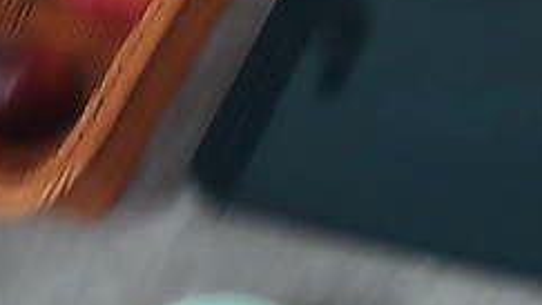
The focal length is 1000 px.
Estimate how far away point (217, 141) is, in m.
0.50
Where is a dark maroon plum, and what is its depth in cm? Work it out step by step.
Location: (16, 90)
Edge pixels: (15, 36), (15, 139)
Size in pixels = 139 - 36 = 103 px
Real size ≈ 5.7 cm
Depth = focal length × real size / size in pixels = 1000 × 5.7 / 103 = 55.3 cm
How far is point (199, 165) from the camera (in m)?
0.49
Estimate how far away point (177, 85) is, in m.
0.53
